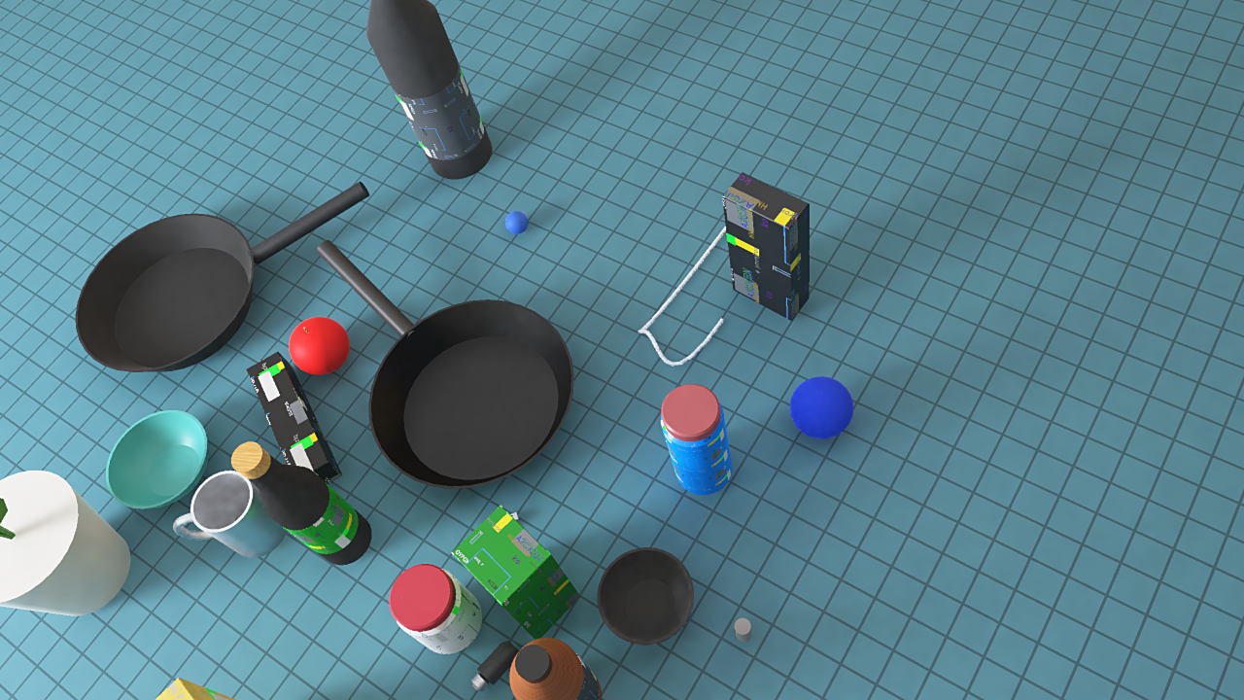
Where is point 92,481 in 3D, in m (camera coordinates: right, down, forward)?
(-0.638, 0.159, 1.209)

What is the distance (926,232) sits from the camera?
46.99 inches

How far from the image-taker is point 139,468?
3.921ft

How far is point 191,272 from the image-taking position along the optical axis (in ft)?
4.403

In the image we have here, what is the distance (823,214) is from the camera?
1.230 m

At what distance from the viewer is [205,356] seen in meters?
1.260

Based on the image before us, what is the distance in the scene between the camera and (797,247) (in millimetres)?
1054

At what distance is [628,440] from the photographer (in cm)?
112.2

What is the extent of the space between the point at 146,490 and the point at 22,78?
2.747 ft

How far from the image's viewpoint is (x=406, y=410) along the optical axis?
3.881ft

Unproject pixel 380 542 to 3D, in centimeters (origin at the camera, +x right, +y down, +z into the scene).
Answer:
(-26.7, 21.3, 110.9)

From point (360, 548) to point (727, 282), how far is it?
521mm

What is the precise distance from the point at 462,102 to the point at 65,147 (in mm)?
685

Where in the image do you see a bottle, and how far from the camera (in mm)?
(552, 673), 871 mm

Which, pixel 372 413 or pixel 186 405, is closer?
pixel 372 413

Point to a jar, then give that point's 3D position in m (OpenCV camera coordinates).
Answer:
(435, 609), at (-0.177, 0.247, 0.956)

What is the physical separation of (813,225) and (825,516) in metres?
0.374

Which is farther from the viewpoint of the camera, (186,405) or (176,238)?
(176,238)

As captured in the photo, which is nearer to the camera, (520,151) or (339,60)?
(520,151)
